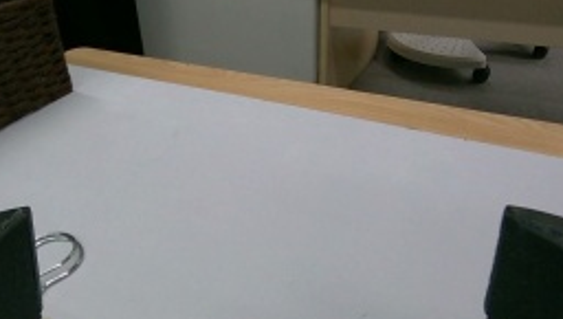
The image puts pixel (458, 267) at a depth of 31.5 centimeters.
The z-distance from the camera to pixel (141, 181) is 40.3 centimeters.
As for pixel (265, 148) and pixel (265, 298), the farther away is pixel (265, 148).
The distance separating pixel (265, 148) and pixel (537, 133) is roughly 25.6 centimeters.
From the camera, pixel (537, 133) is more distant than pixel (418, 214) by 12.1 centimeters.
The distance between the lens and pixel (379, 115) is 51.9 centimeters.
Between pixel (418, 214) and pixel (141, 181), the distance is 22.4 centimeters.
